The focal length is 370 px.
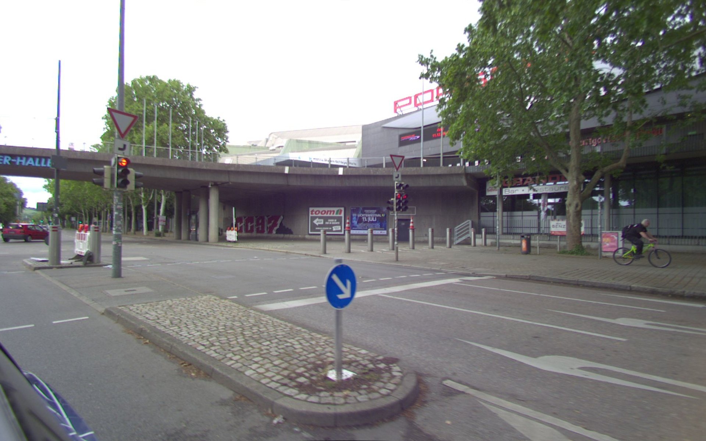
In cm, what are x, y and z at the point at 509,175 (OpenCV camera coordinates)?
(1053, -280, 2392)

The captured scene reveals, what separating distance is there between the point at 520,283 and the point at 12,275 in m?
14.5

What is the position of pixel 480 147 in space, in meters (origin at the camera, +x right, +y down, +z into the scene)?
(7.28, -3.79, 20.05)

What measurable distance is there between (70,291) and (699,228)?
103 ft

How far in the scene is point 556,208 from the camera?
2870 cm

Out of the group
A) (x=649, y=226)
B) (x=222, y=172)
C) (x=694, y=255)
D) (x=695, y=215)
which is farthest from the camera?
(x=222, y=172)

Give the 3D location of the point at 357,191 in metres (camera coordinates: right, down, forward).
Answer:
(0.96, -2.63, 35.98)

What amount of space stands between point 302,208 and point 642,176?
27.7m

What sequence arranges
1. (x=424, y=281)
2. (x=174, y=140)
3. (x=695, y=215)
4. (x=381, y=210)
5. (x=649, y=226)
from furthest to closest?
1. (x=174, y=140)
2. (x=381, y=210)
3. (x=649, y=226)
4. (x=695, y=215)
5. (x=424, y=281)

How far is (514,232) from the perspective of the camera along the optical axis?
26.7m

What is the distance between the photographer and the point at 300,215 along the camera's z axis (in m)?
37.9

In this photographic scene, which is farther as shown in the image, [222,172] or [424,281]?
[222,172]

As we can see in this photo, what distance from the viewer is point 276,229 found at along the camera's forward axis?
41.3 metres

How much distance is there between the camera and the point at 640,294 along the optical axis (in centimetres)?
910

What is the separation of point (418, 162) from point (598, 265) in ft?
60.2

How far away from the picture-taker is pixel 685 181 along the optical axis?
76.1 feet

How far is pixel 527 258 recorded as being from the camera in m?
16.8

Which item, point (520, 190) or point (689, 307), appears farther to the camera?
point (520, 190)

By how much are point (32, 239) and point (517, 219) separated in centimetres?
3908

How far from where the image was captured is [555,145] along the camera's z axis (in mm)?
20826

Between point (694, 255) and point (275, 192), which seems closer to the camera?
point (694, 255)

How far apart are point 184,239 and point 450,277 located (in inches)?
1321

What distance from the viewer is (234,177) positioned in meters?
31.7
